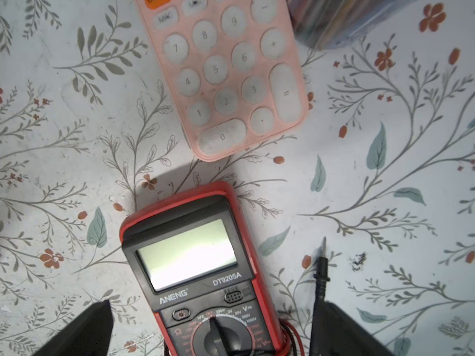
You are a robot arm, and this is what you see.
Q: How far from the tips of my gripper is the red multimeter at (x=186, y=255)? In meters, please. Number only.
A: 0.056
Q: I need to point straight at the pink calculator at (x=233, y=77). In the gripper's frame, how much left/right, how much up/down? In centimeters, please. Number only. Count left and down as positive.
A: [-1.1, -8.5]
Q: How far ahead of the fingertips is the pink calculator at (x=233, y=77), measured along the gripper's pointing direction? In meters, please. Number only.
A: 0.105
